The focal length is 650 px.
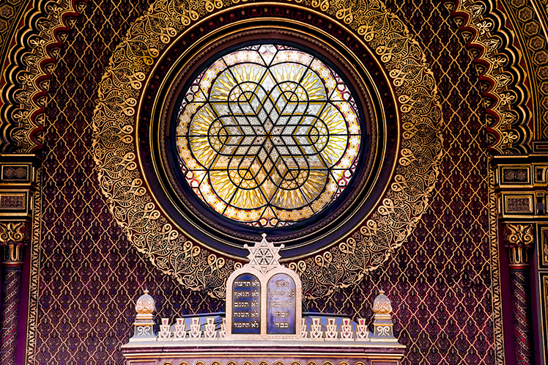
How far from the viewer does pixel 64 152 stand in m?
7.09

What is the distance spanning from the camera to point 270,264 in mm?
6035

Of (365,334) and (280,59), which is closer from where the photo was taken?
(365,334)

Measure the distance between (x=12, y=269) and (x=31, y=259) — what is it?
239mm

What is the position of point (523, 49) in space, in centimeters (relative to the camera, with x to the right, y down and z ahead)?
(258, -138, 675)

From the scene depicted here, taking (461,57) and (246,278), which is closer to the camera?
(246,278)

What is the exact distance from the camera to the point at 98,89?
283 inches

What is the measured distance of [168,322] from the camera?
6.72 m

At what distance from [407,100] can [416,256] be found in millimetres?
1704

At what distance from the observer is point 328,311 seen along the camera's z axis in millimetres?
6826

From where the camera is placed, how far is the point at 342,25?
7.22 meters

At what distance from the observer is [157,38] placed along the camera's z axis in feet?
23.7

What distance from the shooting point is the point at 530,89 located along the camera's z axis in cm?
674

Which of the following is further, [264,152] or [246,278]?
[264,152]

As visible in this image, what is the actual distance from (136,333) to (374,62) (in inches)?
151

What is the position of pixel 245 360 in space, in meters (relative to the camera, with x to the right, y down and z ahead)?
(-0.26, 1.60, 5.83)

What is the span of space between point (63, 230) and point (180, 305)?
1495 mm

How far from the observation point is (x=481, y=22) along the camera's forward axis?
6.89 meters

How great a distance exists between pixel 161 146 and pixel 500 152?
3.63 m

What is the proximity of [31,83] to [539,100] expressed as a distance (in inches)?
209

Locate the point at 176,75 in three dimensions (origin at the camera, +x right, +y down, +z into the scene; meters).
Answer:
(-1.09, -1.21, 7.31)
